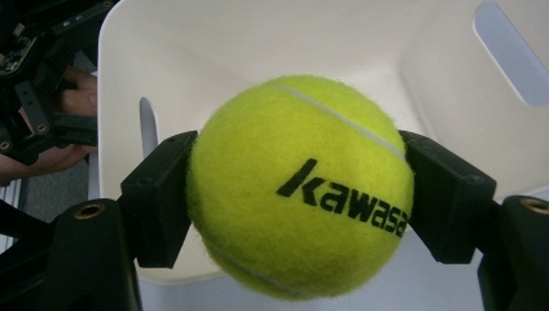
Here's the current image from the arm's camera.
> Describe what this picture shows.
A black gripper holds a bright yellow-green ball with dark lettering over a white plastic bin with handle slots. Part of a person's hand and arm and some black equipment are visible at the left side.
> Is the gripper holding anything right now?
Yes, it is holding a yellow-green tennis ball between its black fingers.
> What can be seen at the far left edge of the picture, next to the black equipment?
Part of a person's hand and arm
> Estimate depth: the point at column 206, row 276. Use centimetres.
11.7 cm.
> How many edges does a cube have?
12 edges
